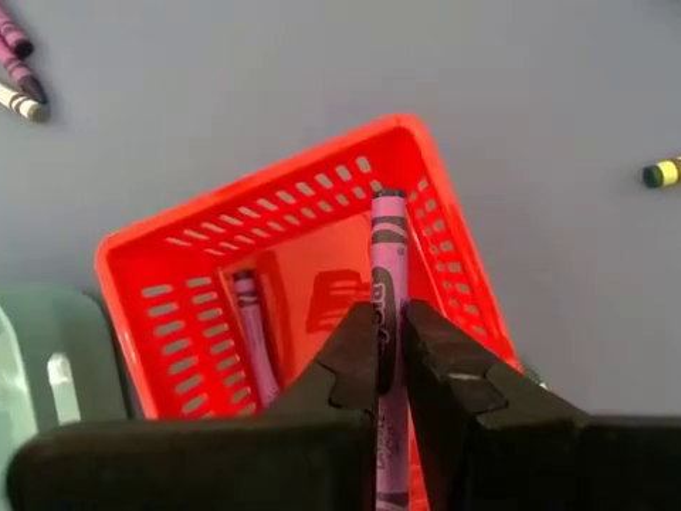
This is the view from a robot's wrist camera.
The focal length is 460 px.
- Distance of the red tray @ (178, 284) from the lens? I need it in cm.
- 17.5 centimeters
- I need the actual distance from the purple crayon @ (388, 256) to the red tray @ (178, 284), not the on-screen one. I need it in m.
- 0.103 meters
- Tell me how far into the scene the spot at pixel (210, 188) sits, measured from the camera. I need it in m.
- 0.201 meters
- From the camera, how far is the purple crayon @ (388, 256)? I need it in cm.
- 10.2 centimeters
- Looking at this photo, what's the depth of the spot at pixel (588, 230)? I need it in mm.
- 174 millimeters
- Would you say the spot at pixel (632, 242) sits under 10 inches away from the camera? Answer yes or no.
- Yes
